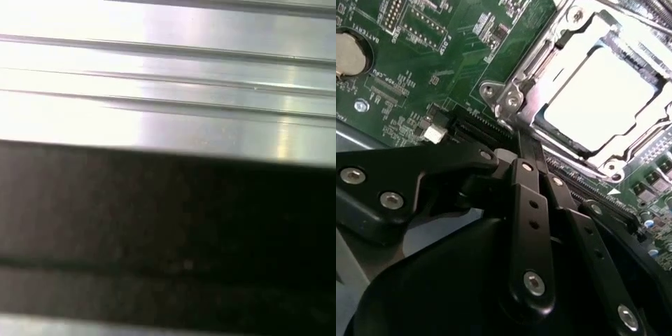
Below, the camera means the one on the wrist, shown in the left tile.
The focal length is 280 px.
the spot at pixel (47, 50) distance from lens - 19.5 cm.
depth at the spot at pixel (66, 153) - 18.1 cm.
sensor-to-spot at pixel (106, 19) distance - 19.5 cm.
est. distance the spot at pixel (47, 50) to the spot at pixel (185, 275) - 17.6 cm.
spatial distance the spot at pixel (106, 19) to the spot at pixel (170, 194) - 13.0 cm.
